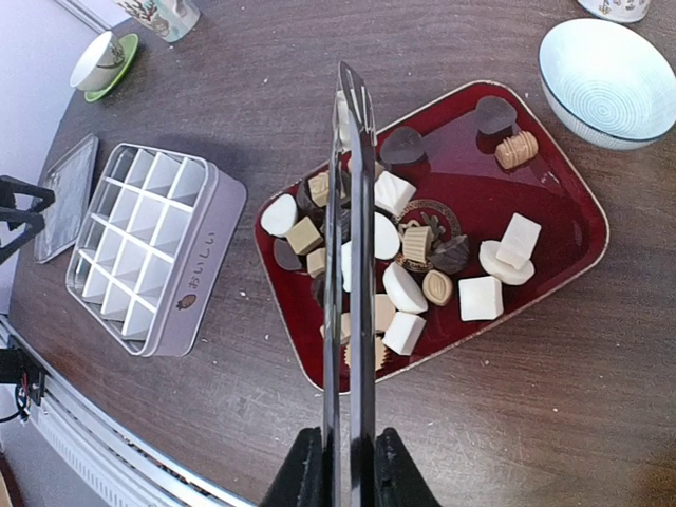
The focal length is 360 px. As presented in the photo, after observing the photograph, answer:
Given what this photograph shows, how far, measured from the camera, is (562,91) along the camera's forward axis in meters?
0.222

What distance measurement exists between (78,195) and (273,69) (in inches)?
14.56

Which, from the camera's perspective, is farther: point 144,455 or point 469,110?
point 144,455

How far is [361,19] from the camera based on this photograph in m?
0.333

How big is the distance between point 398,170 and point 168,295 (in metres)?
0.212

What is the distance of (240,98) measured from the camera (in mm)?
364

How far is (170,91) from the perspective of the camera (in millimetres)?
424

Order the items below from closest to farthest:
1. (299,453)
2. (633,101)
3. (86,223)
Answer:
(299,453) < (633,101) < (86,223)

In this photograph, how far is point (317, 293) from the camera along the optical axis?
25.3cm

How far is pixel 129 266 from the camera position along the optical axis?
313mm

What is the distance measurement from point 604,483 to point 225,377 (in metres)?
0.319

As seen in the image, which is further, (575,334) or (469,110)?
(469,110)

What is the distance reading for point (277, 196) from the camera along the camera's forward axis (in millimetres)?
290

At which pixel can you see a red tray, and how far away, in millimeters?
(465, 170), 257 millimeters

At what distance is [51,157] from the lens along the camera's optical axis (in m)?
0.554

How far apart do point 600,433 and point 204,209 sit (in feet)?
1.145

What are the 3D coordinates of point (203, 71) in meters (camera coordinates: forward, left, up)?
(0.406, 0.183, 0.236)

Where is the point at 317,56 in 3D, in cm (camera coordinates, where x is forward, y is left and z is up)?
(34.0, 2.7, 20.5)
